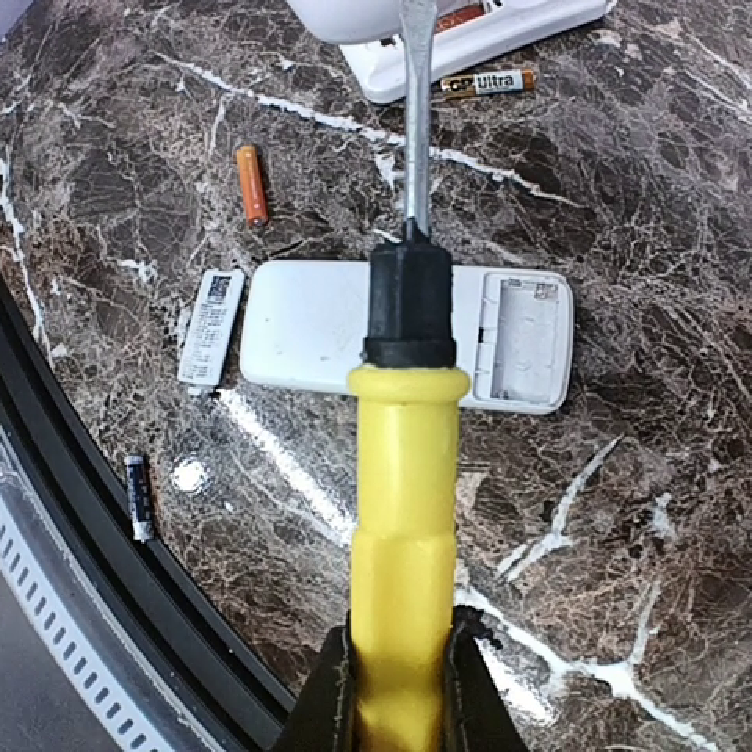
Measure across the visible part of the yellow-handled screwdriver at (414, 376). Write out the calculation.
True size ≈ 1.7 cm
Opposite edges: (351, 376), (467, 376)
Size in the image = 467 - 351 = 116 px
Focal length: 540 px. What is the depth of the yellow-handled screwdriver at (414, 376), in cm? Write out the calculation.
Depth = focal length · true size / size in the image = 540 · 1.7 / 116 = 7.9 cm
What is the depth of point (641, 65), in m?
0.21
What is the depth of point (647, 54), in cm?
20.8
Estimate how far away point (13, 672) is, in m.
0.25
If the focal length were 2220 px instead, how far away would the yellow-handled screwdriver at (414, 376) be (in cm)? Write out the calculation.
Depth = focal length · true size / size in the image = 2220 · 1.7 / 116 = 32.5 cm
